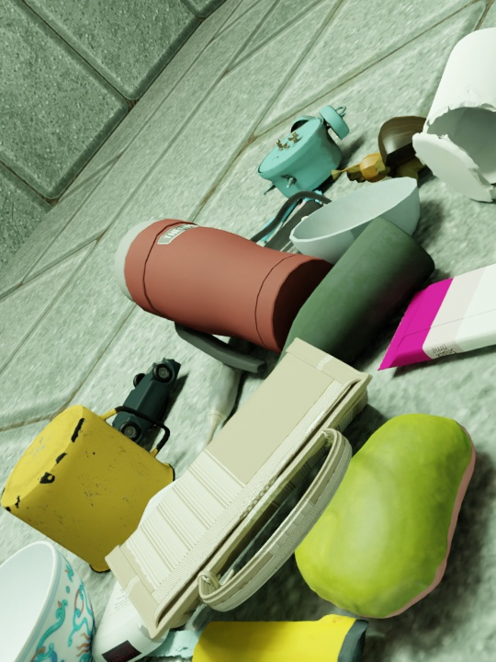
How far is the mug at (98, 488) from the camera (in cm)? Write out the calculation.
Edges: (115, 410), (31, 527)
True size across the view ≈ 11.4 cm
Apparent size = √((115 − 31)² + (527 − 410)²) = 144 px
Focal length ≈ 840 px
Distance = focal length × true size / apparent size = 840 × 11.4 / 144 = 66.5 cm
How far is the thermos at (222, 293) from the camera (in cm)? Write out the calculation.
Edges: (116, 253), (301, 307)
True size across the view ≈ 15.5 cm
Apparent size = √((301 − 116)² + (307 − 253)²) = 193 px
Distance = focal length × true size / apparent size = 840 × 15.5 / 193 = 67.5 cm
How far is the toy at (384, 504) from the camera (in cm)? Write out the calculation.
Edges: (456, 421), (342, 609)
True size across the view ≈ 10.6 cm
Apparent size = √((456 − 342)² + (609 − 421)²) = 220 px
Distance = focal length × true size / apparent size = 840 × 10.6 / 220 = 40.5 cm
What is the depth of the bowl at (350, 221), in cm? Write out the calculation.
Edges: (292, 244), (419, 197)
True size across the view ≈ 10.5 cm
Apparent size = √((419 − 292)² + (244 − 197)²) = 135 px
Distance = focal length × true size / apparent size = 840 × 10.5 / 135 = 65.3 cm
